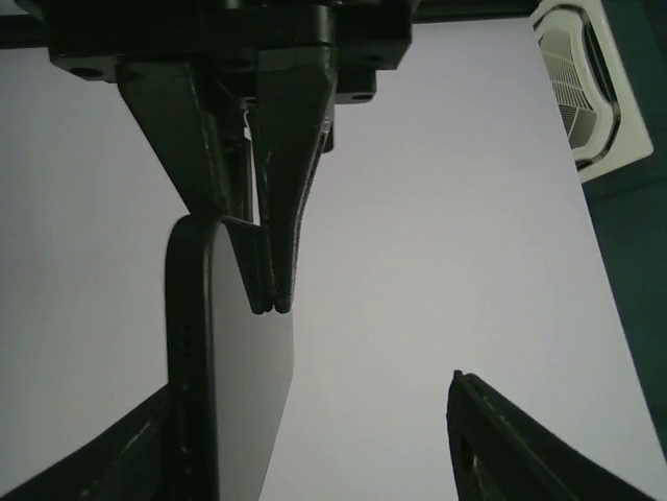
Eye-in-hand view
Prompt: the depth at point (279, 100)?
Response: Point (279, 100) sits about 107 mm away.

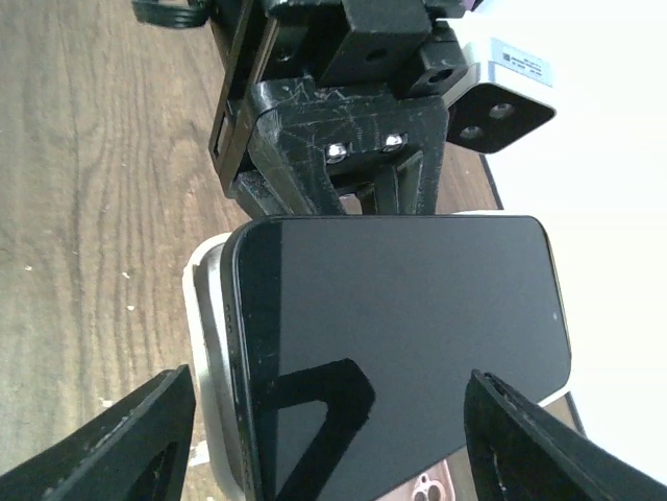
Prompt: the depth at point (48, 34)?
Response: Point (48, 34) sits about 353 mm away.

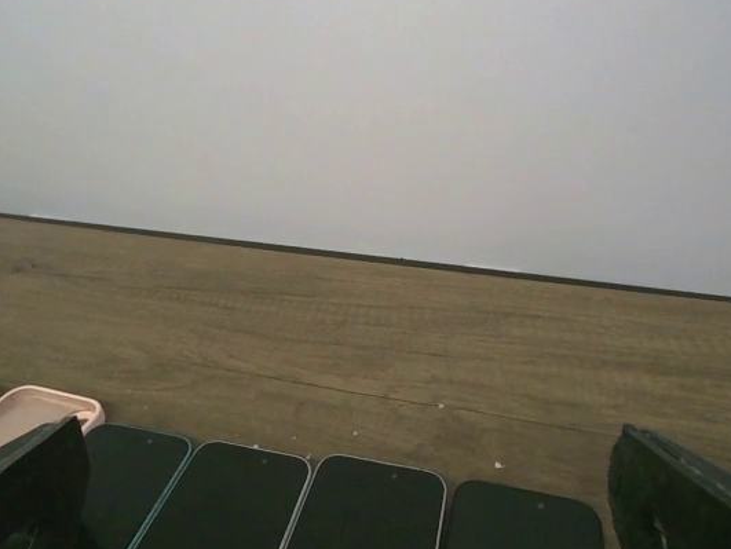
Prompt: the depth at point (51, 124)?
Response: Point (51, 124) sits about 573 mm away.

